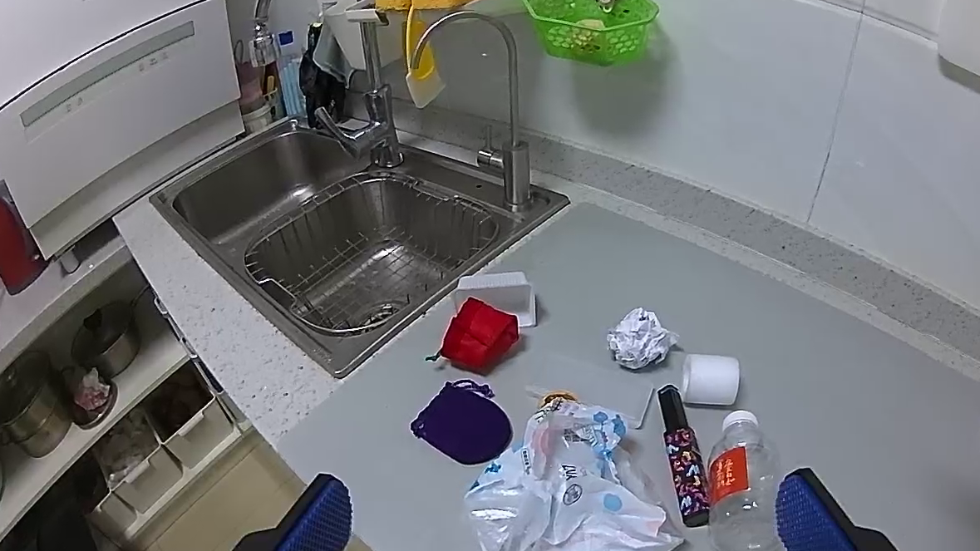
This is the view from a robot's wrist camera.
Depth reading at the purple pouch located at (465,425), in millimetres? 425 mm.
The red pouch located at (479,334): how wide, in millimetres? 58 mm.
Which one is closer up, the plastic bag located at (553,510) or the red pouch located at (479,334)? The plastic bag.
